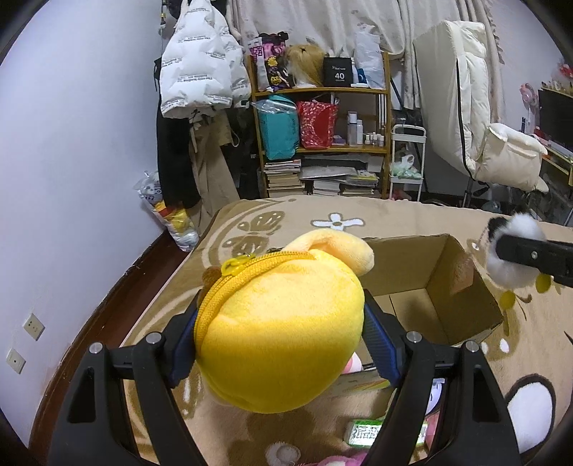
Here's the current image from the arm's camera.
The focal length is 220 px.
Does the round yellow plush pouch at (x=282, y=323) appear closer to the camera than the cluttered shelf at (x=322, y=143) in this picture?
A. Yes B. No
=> A
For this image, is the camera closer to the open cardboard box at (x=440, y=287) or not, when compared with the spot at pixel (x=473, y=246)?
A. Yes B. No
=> A
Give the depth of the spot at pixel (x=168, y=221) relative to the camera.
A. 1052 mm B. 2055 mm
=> A
